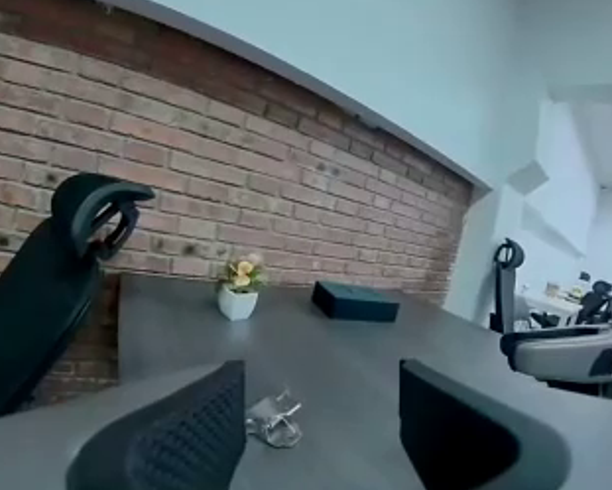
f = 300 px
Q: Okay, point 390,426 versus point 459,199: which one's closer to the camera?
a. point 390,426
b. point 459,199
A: a
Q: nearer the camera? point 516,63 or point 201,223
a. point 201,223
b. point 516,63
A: a
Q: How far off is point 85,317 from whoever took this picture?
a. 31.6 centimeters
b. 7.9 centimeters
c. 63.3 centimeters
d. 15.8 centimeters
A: a
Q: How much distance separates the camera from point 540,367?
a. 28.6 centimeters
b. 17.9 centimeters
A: b
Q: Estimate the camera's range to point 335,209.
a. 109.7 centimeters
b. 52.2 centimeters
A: a
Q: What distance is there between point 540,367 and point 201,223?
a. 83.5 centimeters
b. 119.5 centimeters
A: a
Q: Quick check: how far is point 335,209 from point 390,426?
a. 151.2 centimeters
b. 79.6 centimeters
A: b
